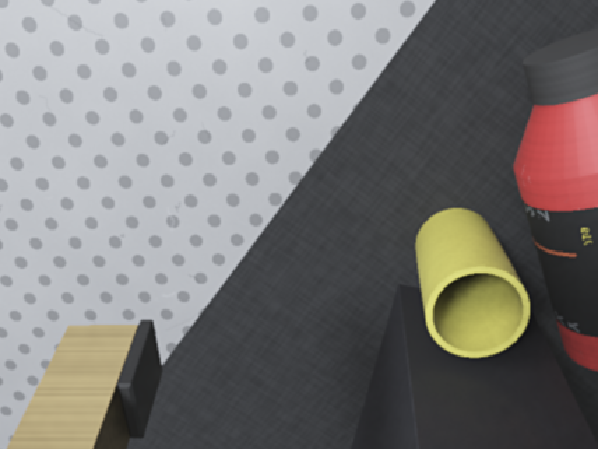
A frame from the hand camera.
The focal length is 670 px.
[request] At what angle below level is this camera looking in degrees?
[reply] 69
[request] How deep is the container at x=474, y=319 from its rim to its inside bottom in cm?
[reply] 5
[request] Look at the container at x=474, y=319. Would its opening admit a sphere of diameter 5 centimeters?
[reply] no
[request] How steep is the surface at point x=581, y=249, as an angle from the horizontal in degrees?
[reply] 37
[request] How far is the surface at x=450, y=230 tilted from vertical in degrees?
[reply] 1
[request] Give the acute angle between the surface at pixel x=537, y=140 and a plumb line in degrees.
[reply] 18
